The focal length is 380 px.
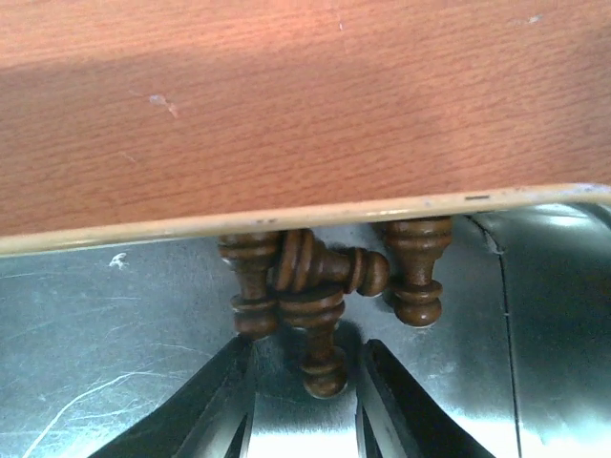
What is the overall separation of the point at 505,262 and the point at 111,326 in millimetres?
107

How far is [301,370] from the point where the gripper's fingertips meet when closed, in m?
0.007

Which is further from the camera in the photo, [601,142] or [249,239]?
[601,142]

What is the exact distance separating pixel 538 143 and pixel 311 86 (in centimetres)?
6.6

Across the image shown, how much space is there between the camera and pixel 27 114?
0.099 m

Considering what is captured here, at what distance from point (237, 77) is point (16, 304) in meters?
0.084

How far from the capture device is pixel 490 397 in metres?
0.103

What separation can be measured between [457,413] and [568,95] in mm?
95

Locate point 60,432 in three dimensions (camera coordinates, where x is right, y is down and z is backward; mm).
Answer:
(-64, 54, -97)

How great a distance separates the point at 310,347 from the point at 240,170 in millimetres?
50

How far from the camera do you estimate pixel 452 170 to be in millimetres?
104

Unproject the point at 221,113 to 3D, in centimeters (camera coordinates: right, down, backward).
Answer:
(-2.3, -3.1, -10.2)

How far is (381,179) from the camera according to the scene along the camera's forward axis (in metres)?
0.103

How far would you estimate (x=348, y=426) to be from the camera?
0.332 ft

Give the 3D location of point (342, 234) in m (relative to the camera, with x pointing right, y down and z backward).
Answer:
(0.010, 0.002, -0.099)

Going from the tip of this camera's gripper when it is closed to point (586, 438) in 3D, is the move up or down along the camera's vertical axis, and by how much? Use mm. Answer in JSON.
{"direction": "down", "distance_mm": 23}

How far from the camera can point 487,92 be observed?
4.12 inches

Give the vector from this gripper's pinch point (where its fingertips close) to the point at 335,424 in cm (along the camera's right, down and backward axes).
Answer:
(0.7, 2.1, -0.5)

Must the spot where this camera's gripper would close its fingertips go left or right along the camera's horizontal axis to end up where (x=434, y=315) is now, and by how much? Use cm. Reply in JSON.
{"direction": "right", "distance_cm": 3.0}

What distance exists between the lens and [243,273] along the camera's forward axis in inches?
3.47

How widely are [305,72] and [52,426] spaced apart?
0.381 feet

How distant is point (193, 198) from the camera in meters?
0.101

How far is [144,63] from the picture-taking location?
0.331 feet
